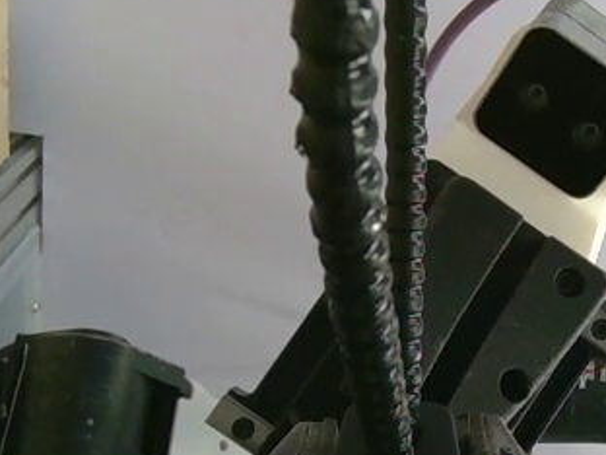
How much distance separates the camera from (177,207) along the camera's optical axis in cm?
71.8

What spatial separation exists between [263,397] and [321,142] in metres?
0.175

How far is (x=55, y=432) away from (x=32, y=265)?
33.8cm

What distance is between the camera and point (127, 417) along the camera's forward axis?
0.421 meters

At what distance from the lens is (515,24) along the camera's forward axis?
63.5 cm

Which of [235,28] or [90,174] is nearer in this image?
[235,28]

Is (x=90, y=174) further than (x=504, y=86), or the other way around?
(x=90, y=174)

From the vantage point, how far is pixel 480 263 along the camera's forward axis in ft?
0.678

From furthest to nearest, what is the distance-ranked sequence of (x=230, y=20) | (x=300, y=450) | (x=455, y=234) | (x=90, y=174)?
1. (x=90, y=174)
2. (x=230, y=20)
3. (x=455, y=234)
4. (x=300, y=450)

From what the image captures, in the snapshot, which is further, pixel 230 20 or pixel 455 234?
pixel 230 20

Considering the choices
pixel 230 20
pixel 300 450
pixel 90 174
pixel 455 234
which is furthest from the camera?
pixel 90 174

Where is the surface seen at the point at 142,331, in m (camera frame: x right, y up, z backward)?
(-0.138, -0.093, -0.767)

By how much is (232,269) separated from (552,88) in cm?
53.6

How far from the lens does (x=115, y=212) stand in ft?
2.376

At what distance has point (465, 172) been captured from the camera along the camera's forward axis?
0.771ft

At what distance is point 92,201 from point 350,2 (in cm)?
67.7

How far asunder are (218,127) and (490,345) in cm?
51.3

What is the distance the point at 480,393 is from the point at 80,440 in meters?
0.262

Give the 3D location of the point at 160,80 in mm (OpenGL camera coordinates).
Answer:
(-105, 111, -676)

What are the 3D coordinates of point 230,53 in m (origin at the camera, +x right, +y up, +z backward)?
(-0.052, 0.131, -0.663)

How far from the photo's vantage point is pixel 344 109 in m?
0.070

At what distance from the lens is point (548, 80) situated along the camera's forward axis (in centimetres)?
22.1

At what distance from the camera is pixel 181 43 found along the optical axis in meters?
0.664
